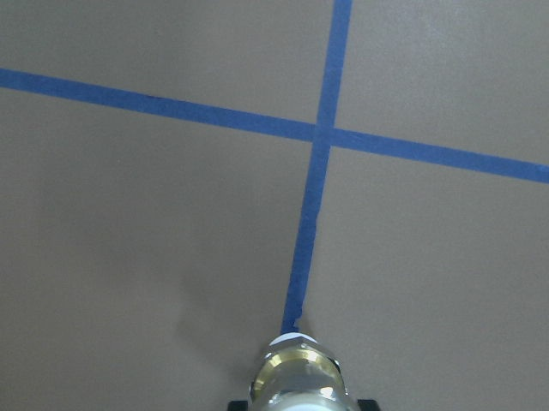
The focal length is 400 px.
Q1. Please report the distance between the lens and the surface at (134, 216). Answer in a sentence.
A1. In camera coordinates, the surface at (134, 216) has a depth of 216 mm.

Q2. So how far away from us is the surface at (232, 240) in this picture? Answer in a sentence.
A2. The depth at the surface at (232, 240) is 218 mm.

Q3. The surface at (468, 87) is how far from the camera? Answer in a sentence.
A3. The distance from the camera to the surface at (468, 87) is 222 mm.

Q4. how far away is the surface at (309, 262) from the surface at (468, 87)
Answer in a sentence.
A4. Going straight from the surface at (468, 87) to the surface at (309, 262) covers 132 mm.

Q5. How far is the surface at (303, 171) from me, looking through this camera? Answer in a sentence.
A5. In camera coordinates, the surface at (303, 171) has a depth of 219 mm.

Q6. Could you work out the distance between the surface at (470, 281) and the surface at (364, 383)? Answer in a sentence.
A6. The vector from the surface at (470, 281) to the surface at (364, 383) has a length of 82 mm.

